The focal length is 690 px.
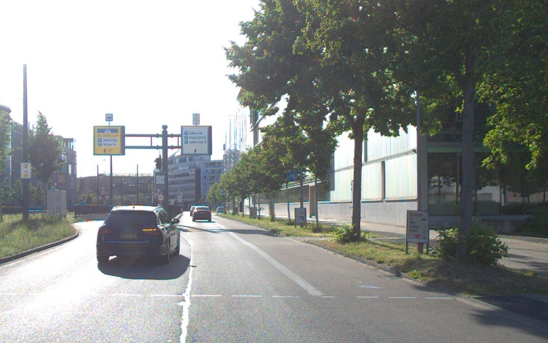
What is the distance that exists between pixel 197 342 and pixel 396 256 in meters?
11.4

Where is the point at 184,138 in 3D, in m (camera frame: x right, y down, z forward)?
(-7.38, -2.59, 56.24)

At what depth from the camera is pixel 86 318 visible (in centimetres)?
939

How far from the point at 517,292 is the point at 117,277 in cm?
804

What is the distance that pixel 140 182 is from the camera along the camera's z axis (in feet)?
183

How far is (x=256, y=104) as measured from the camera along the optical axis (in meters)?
26.9

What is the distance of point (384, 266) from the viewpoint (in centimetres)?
1739

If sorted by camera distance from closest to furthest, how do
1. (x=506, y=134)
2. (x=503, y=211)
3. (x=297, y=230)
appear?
(x=506, y=134) → (x=503, y=211) → (x=297, y=230)

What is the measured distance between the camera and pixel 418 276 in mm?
15157

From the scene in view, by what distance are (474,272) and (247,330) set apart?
24.2ft

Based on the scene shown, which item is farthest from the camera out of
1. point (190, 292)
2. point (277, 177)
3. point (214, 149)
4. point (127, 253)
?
point (214, 149)

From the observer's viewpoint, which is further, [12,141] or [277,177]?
[277,177]

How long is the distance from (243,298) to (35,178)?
119ft

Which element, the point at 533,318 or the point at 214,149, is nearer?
the point at 533,318

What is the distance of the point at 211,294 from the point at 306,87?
1106 cm

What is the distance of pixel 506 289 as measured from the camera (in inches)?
517

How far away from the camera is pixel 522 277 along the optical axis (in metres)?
14.1

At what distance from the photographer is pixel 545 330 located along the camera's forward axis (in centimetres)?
945

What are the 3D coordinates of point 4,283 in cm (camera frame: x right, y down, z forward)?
(-522, 207, 1296)

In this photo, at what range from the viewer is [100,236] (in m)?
16.2

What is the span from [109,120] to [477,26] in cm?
4529

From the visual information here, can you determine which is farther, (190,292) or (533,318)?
(190,292)

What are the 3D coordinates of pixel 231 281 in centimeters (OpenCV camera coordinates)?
(-89, 217, 1411)
